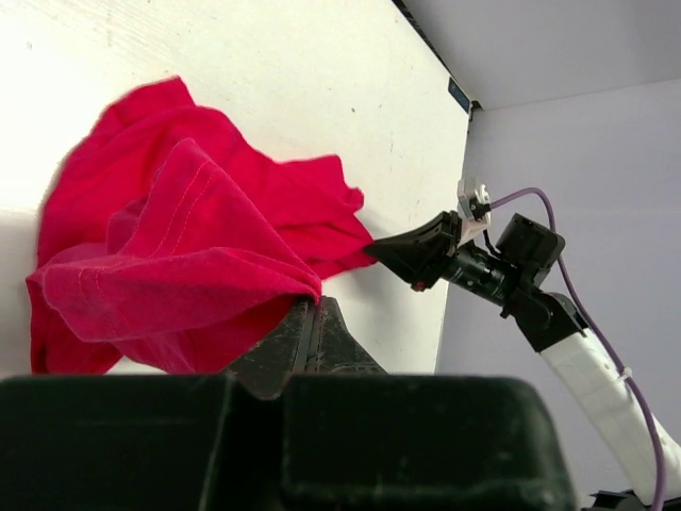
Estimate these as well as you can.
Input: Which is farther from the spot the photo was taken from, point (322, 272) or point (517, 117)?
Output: It would be point (517, 117).
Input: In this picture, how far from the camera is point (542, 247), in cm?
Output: About 51.2 centimeters.
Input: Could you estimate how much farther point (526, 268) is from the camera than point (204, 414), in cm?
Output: That's about 48.3 centimeters.
